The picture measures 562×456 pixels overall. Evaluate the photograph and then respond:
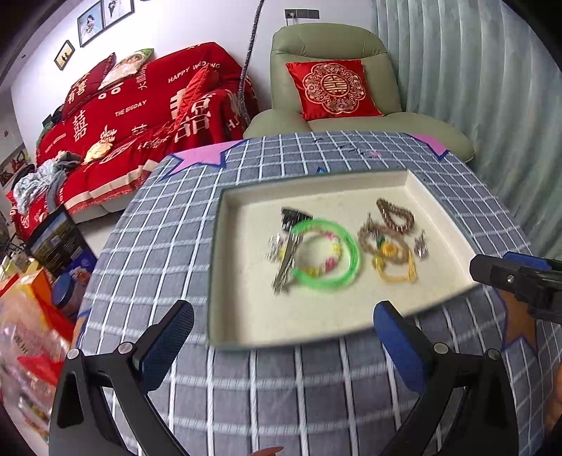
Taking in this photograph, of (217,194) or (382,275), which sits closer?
(382,275)

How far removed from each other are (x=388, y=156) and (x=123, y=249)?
51.5 cm

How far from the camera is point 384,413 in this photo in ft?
0.40

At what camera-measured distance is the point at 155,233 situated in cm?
29.0

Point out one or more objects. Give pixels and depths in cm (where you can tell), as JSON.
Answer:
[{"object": "tray", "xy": [224, 274], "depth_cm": 22.4}, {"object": "pastel flower bracelet", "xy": [324, 257]}, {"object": "green armchair", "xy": [330, 46]}, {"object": "black clip", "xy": [293, 216], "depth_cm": 25.9}, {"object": "silver hair clip", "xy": [286, 270], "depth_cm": 21.2}, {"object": "grey-blue checked cloth", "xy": [168, 224], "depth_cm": 29.9}]

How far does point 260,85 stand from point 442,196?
59.07 inches

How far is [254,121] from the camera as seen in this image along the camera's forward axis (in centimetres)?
73.8

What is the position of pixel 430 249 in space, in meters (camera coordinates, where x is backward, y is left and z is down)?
(-0.224, -0.181, 0.012)

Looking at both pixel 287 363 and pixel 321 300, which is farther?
pixel 321 300

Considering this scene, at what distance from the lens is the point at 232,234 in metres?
0.27

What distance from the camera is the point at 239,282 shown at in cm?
22.0

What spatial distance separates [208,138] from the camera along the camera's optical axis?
2.683 feet

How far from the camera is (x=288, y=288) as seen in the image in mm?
211

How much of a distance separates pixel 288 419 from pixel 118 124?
1902mm

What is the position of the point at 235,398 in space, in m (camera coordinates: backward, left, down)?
(-0.144, 0.040, 0.133)

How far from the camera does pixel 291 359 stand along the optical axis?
165mm

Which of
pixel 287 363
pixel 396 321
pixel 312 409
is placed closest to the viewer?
pixel 396 321

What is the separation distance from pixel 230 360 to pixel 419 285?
203 millimetres
